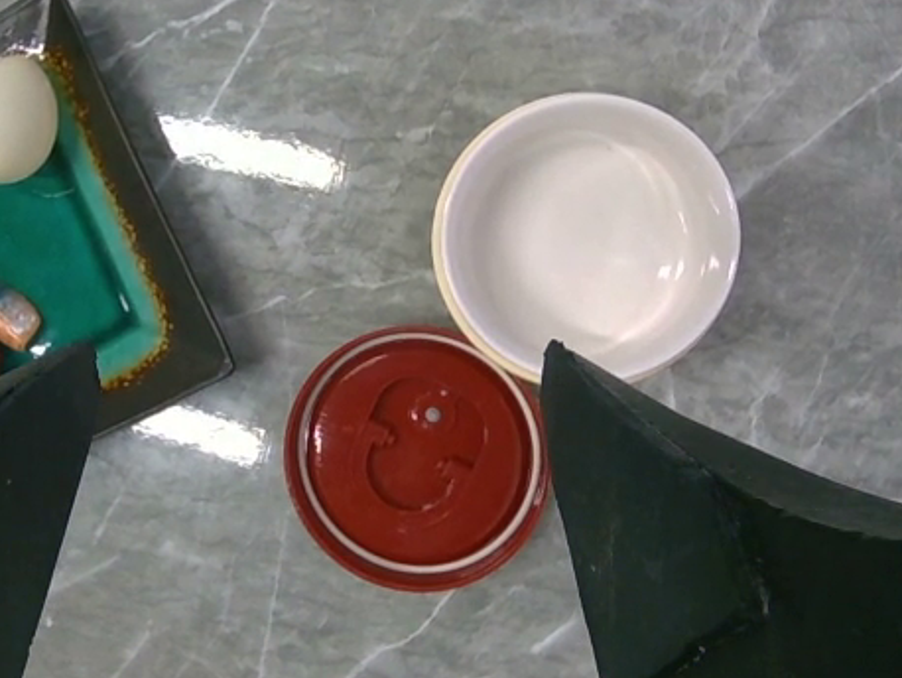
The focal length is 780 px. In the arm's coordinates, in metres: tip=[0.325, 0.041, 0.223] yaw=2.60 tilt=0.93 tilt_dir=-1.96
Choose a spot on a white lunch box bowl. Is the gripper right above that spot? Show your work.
White lunch box bowl: pixel (585, 229)
Spot straight below the gripper: (423, 325)
Error right in the picture ≈ 0.069 m
Error up in the picture ≈ 0.042 m
Picture right, in the arm's axes = (cos(yaw), sin(yaw)) = (cos(2.60), sin(2.60)) = (-0.857, 0.516)
Picture up, in the arm's axes = (-sin(yaw), cos(yaw)) = (-0.516, -0.857)
Move = error right × picture right + error up × picture up = 0.069 × (-0.857, 0.516) + 0.042 × (-0.516, -0.857) = (-0.081, 0.000) m
New position = tip + move = (0.325, 0.041) + (-0.081, 0.000) = (0.244, 0.041) m
Length of the move = √((-0.081)² + 0.000²) = 0.081 m
Lined up (within 0.02 m)? 0.081 ≥ 0.02, so no
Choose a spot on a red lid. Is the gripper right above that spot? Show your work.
Red lid: pixel (420, 452)
Spot straight below the gripper: (423, 325)
Error right in the picture ≈ -0.003 m
Error up in the picture ≈ -0.058 m
Picture right, in the arm's axes = (cos(yaw), sin(yaw)) = (cos(2.60), sin(2.60)) = (-0.857, 0.516)
Picture up, in the arm's axes = (-sin(yaw), cos(yaw)) = (-0.516, -0.857)
Move = error right × picture right + error up × picture up = -0.003 × (-0.857, 0.516) + (-0.058) × (-0.516, -0.857) = (0.032, 0.048) m
New position = tip + move = (0.325, 0.041) + (0.032, 0.048) = (0.357, 0.089) m
Length of the move = √(0.032² + 0.048²) = 0.058 m
Lined up (within 0.02 m)? 0.058 ≥ 0.02, so no
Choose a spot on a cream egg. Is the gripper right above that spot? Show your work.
Cream egg: pixel (0, 117)
Spot straight below the gripper: (423, 325)
Error right in the picture ≈ -0.184 m
Error up in the picture ≈ 0.093 m
Picture right, in the arm's axes = (cos(yaw), sin(yaw)) = (cos(2.60), sin(2.60)) = (-0.857, 0.516)
Picture up, in the arm's axes = (-sin(yaw), cos(yaw)) = (-0.516, -0.857)
Move = error right × picture right + error up × picture up = -0.184 × (-0.857, 0.516) + 0.093 × (-0.516, -0.857) = (0.110, -0.175) m
New position = tip + move = (0.325, 0.041) + (0.110, -0.175) = (0.435, -0.134) m
Length of the move = √(0.110² + (-0.175)²) = 0.207 m
Lined up (within 0.02 m)? 0.207 ≥ 0.02, so no
